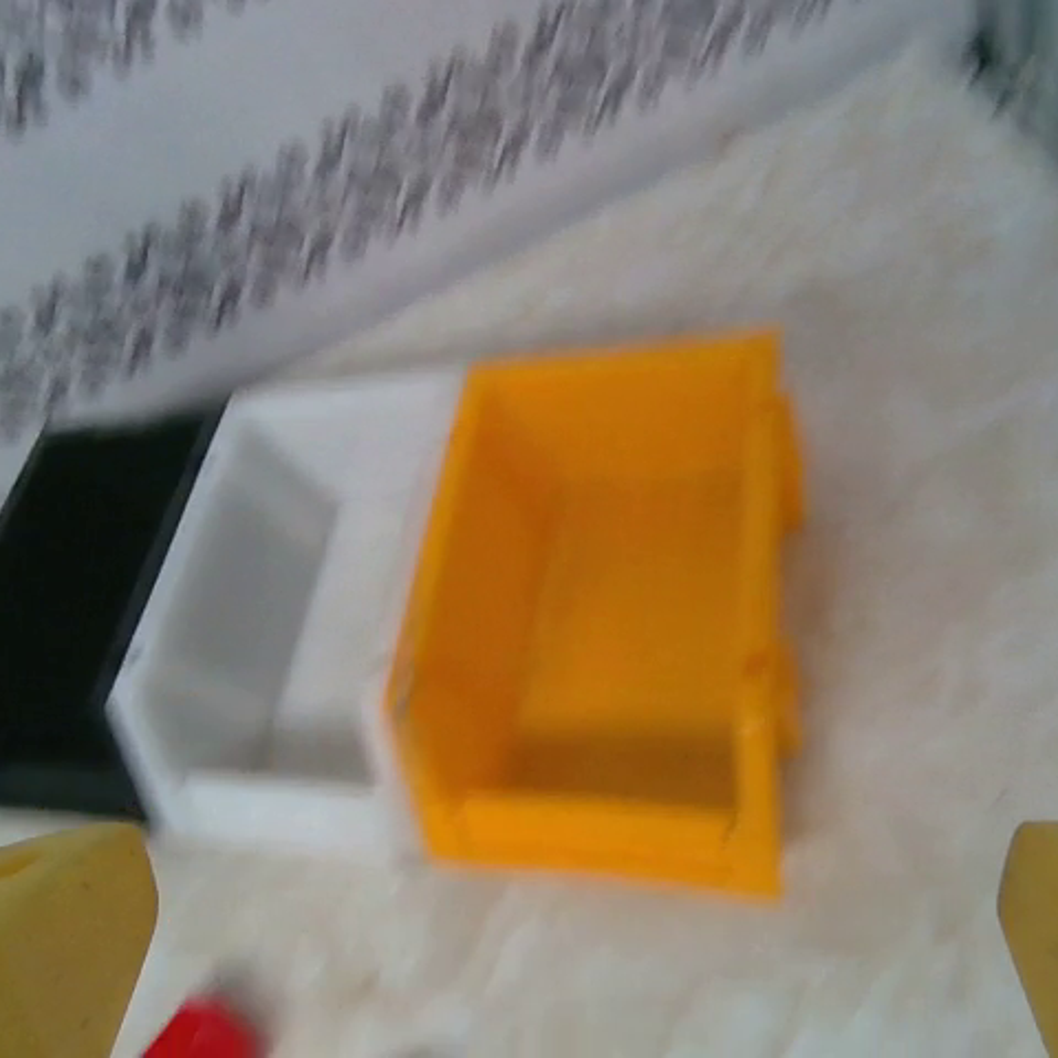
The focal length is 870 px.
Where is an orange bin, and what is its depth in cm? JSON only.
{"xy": [607, 629], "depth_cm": 35.0}
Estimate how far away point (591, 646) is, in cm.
34.9
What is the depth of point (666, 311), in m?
0.427
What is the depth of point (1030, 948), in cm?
8.9
